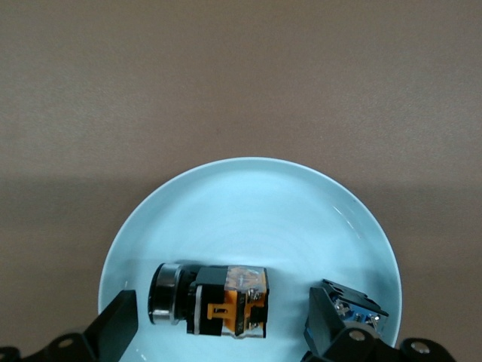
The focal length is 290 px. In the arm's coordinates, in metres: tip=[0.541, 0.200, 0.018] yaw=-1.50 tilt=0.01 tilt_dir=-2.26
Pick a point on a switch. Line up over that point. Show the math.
Switch: at (211, 300)
Where the gripper would land: (225, 294)
Offset right in the image ≈ -0.007 m
Offset up in the image ≈ 0.000 m
Image right, in the arm's axes = (cos(yaw), sin(yaw)) = (cos(-1.50), sin(-1.50)) = (0.071, -0.997)
Image up, in the arm's axes = (-sin(yaw), cos(yaw)) = (0.997, 0.071)
Move = offset right × image right + offset up × image up = -0.007 × (0.071, -0.997) + 0.000 × (0.997, 0.071) = (0.000, 0.007) m
Goal = tip + move = (0.541, 0.200) + (0.000, 0.007) = (0.541, 0.207) m
Length of the move = √(0.000² + 0.007²) = 0.007 m
Already lined up (within 0.02 m)? 0.007 < 0.02, so yes
